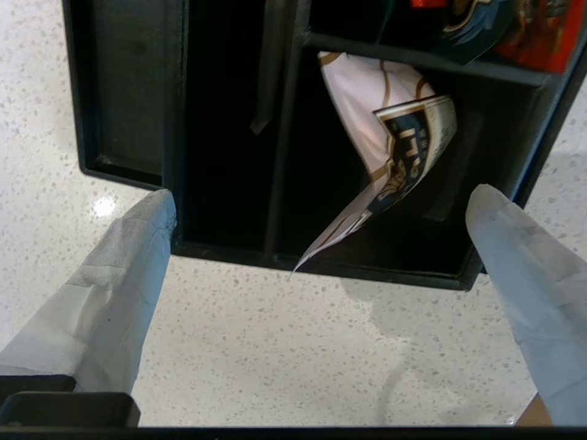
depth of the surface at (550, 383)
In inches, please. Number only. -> 3.5
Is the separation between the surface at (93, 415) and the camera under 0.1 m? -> yes
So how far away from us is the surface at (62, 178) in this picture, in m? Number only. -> 0.279
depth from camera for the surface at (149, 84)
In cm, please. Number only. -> 21.8
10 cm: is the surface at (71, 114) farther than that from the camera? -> yes
